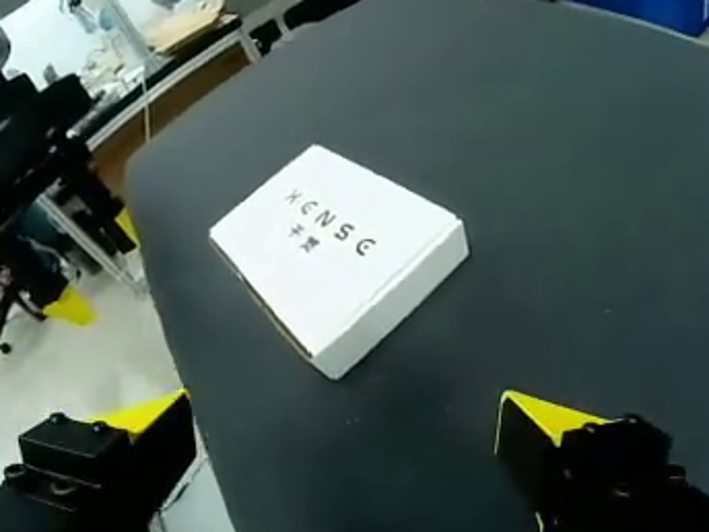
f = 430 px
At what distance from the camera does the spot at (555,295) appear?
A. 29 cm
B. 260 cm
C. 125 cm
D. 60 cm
A. 29 cm
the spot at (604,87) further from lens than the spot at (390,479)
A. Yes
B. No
A. Yes
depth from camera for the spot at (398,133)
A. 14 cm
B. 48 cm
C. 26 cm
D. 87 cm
B. 48 cm
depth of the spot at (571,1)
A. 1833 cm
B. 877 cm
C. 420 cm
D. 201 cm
D. 201 cm
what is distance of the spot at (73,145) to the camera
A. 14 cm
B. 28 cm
B. 28 cm
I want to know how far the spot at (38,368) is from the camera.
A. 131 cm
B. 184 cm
B. 184 cm
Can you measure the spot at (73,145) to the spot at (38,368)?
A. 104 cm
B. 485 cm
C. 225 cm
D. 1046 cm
C. 225 cm
